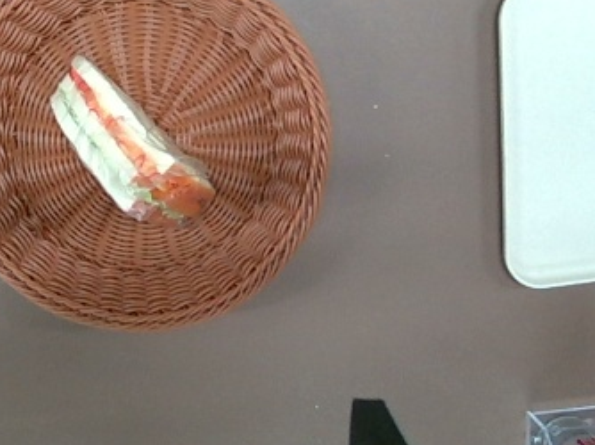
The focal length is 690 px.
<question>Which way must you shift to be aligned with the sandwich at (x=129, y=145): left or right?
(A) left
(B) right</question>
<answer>A</answer>
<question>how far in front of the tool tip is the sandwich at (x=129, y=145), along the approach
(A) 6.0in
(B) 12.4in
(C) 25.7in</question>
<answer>B</answer>
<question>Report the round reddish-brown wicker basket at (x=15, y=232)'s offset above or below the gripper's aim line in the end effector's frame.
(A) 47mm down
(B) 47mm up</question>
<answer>A</answer>
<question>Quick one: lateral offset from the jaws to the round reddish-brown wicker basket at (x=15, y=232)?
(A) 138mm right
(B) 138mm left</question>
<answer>B</answer>
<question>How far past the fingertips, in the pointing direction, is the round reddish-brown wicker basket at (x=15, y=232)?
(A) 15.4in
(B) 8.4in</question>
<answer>A</answer>
